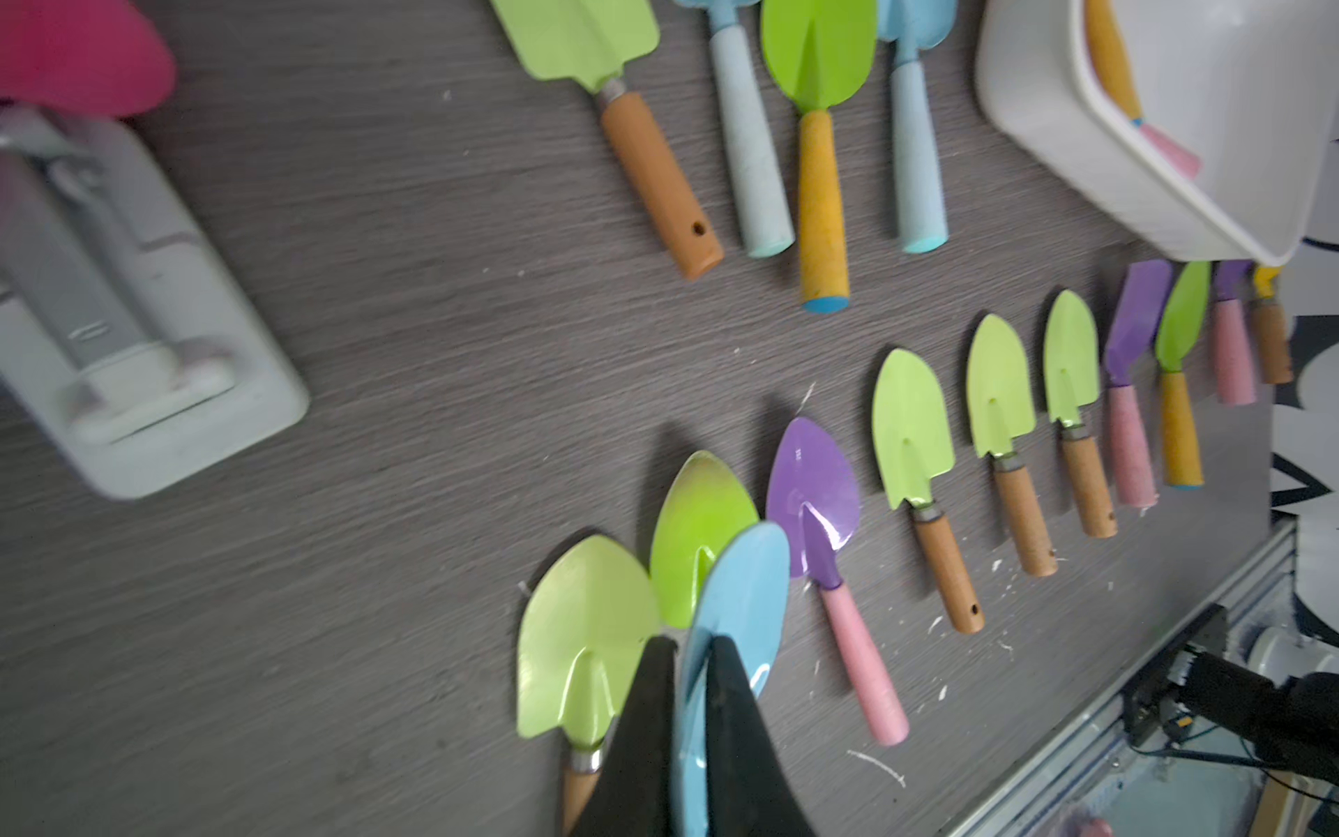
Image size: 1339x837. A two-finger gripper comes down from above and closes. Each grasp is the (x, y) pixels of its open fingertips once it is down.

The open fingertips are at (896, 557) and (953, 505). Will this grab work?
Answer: Yes

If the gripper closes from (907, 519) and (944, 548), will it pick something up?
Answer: No

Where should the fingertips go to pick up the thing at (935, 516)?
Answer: [[895, 570], [955, 491]]

